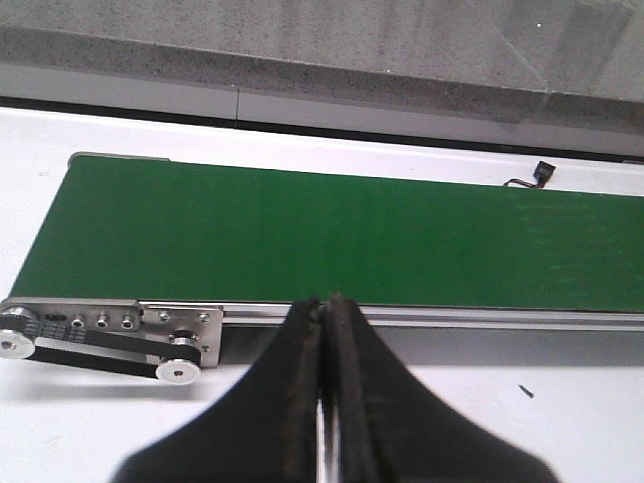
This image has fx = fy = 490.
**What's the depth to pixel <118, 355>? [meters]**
Around 0.325 meters.

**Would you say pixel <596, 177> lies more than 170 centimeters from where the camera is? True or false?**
False.

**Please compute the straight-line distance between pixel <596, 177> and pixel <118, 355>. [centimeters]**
Around 61.9 centimeters.

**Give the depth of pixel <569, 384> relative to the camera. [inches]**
Around 16.0 inches.

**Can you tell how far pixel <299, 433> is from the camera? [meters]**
Around 0.063 meters.

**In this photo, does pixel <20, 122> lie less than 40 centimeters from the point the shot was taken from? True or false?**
False.

